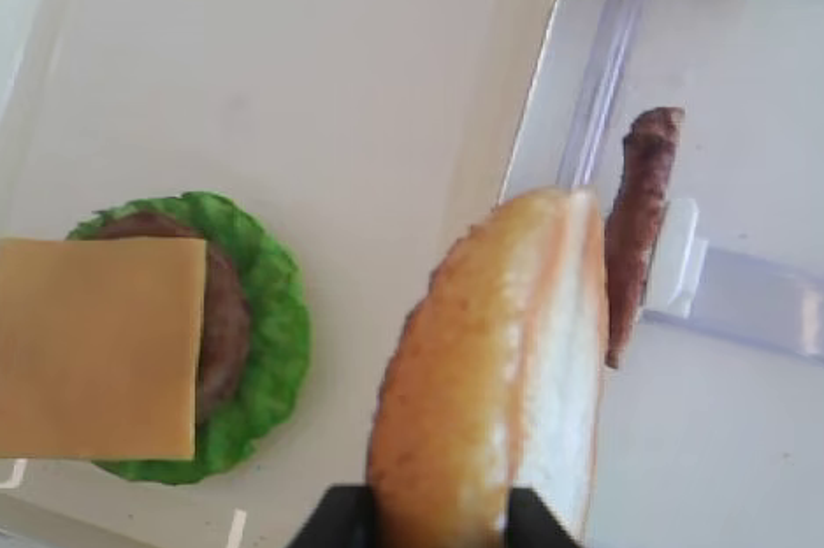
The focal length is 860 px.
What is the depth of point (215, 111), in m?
0.384
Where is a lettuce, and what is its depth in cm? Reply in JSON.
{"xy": [274, 373], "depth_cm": 34.4}
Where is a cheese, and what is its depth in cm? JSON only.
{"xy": [95, 325], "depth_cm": 32.9}
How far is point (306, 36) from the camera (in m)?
0.380
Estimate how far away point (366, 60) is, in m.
0.374
